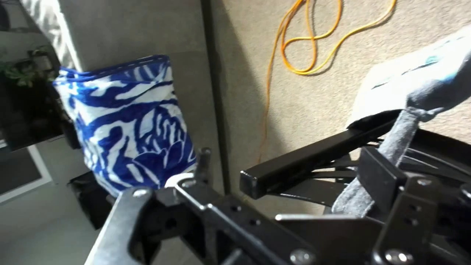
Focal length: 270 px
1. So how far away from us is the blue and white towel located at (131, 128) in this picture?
43.6 inches
